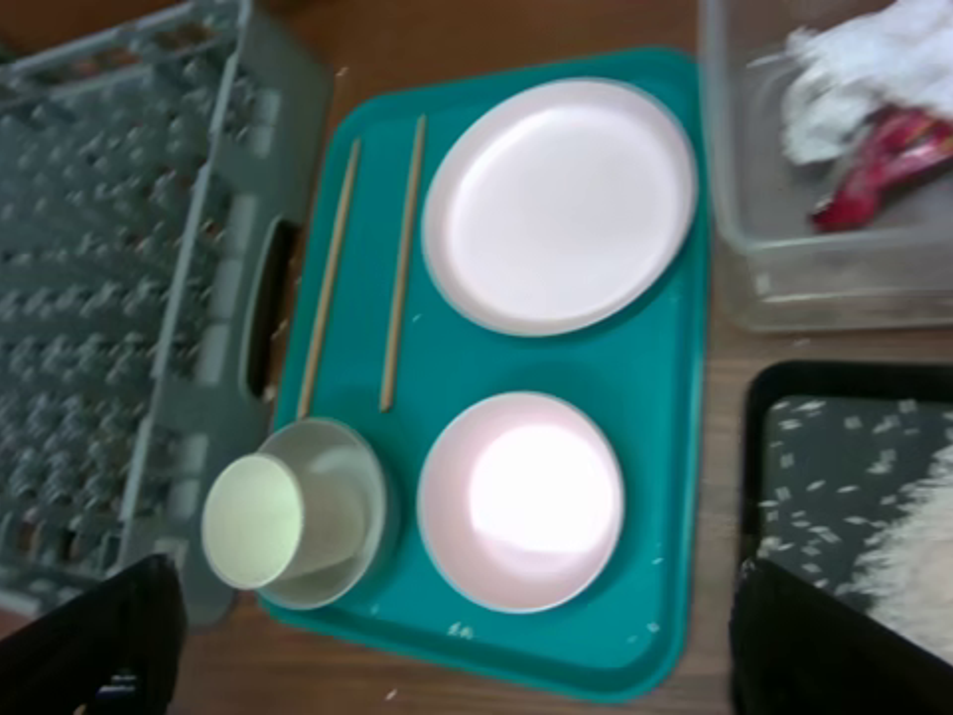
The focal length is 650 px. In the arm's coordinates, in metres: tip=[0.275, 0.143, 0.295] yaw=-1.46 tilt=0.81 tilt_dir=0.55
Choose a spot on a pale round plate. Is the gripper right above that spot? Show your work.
Pale round plate: pixel (564, 187)
Going straight down, the gripper lands at: (674, 558)
Offset right in the picture ≈ -0.051 m
Offset up in the picture ≈ 0.244 m
Picture right, in the arm's axes = (cos(yaw), sin(yaw)) = (cos(-1.46), sin(-1.46)) = (0.111, -0.994)
Picture up, in the arm's axes = (-sin(yaw), cos(yaw)) = (0.994, 0.111)
Move = offset right × picture right + offset up × picture up = -0.051 × (0.111, -0.994) + 0.244 × (0.994, 0.111) = (0.237, 0.078) m
New position = tip + move = (0.275, 0.143) + (0.237, 0.078) = (0.512, 0.221) m
Length of the move = √(0.237² + 0.078²) = 0.250 m
Lined up (within 0.02 m)? 0.250 ≥ 0.02, so no
